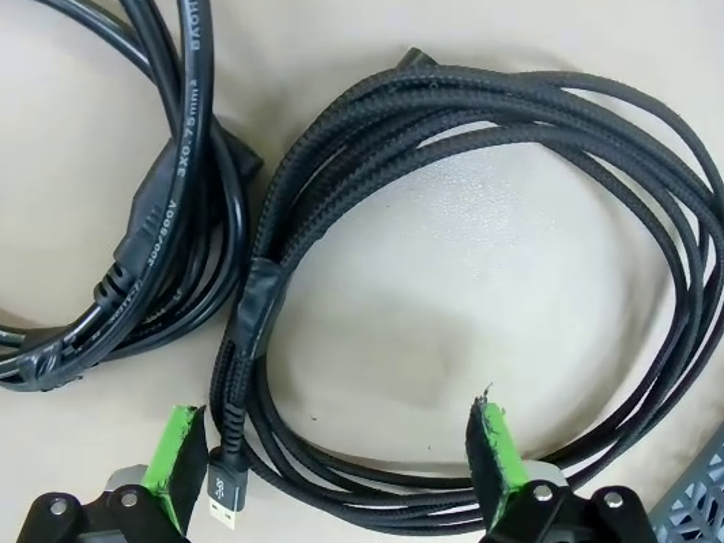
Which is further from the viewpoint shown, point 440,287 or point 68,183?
point 440,287

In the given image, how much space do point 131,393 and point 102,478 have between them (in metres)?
0.05

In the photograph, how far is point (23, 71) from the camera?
0.11 meters

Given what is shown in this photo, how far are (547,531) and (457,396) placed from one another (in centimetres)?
8.6

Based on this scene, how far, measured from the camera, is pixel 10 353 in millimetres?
131

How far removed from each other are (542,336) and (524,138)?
0.08 m

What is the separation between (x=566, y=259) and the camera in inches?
6.02

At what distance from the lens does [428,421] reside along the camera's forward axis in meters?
0.17

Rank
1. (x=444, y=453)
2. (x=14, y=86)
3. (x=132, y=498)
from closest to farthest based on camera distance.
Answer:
1. (x=132, y=498)
2. (x=14, y=86)
3. (x=444, y=453)

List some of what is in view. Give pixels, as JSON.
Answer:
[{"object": "braided black coiled cable", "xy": [520, 91]}, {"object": "smooth black rubber cord", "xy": [191, 23]}]

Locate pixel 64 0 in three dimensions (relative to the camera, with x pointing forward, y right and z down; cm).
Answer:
(9.6, -7.5, -7.0)

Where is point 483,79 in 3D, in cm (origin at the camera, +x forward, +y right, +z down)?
(10.7, 2.9, -4.5)

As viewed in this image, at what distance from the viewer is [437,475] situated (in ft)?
0.60

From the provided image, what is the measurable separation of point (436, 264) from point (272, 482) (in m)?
0.09

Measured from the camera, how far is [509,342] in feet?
0.53

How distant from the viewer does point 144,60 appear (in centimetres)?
10.3

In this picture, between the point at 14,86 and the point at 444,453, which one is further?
the point at 444,453

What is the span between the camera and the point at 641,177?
4.68 inches
